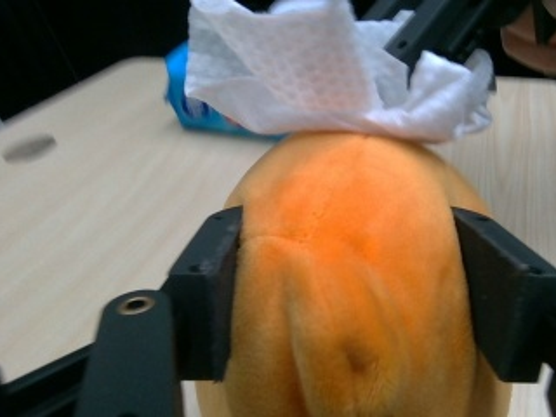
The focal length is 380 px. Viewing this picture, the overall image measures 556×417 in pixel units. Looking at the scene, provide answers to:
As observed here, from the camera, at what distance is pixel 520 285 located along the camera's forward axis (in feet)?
0.208

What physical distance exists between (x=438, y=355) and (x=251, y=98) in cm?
8.4

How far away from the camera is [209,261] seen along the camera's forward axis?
0.231 ft

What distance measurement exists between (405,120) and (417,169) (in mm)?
25

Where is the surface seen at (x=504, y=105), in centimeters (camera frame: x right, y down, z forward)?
(22.1, -10.1, 34.7)

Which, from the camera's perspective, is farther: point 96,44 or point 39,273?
point 96,44

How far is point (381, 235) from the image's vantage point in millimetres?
76

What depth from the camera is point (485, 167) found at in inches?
11.08

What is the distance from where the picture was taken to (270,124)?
103 millimetres

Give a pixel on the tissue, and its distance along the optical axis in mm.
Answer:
(336, 72), 102 mm

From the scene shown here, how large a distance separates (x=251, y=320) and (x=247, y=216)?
25 millimetres

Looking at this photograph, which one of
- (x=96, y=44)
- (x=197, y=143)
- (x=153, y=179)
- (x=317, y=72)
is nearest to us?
(x=317, y=72)

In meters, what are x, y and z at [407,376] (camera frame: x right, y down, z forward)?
(0.025, 0.032, 0.069)

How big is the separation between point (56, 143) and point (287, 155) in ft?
1.299

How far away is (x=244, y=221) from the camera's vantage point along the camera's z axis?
0.289 ft

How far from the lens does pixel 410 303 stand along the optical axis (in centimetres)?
7.3

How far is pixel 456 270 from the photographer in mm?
80

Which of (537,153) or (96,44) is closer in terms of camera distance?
(537,153)
